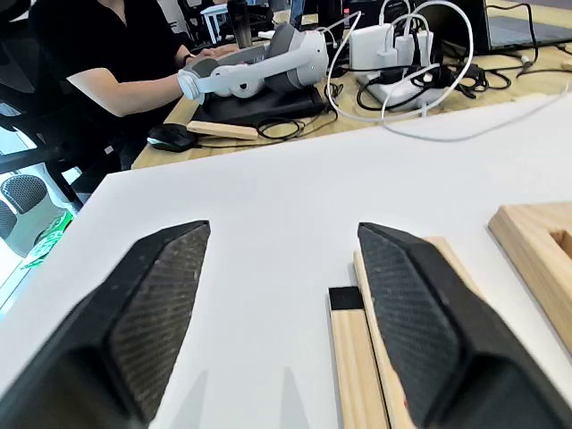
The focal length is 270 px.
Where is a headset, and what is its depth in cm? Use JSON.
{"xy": [287, 64], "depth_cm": 47.9}
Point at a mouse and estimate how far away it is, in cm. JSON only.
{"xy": [172, 138], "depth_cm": 46.4}
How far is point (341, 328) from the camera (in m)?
0.186
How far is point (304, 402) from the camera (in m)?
0.166
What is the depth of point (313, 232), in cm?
26.1
